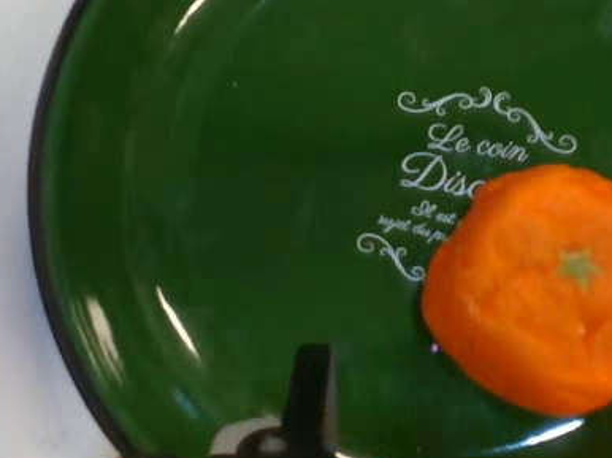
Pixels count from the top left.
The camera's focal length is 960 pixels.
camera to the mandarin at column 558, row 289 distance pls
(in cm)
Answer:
It's roughly 22.5 cm from the lens.
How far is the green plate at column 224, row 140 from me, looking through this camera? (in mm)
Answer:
I'd say 282 mm.
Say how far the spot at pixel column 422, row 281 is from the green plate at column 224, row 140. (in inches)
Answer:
I get 2.8 in.
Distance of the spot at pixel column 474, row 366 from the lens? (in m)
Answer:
0.248 m or so.
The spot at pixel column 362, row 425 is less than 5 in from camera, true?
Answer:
No
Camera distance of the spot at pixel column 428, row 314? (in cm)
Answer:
The camera is 25.7 cm from the spot at pixel column 428, row 314.
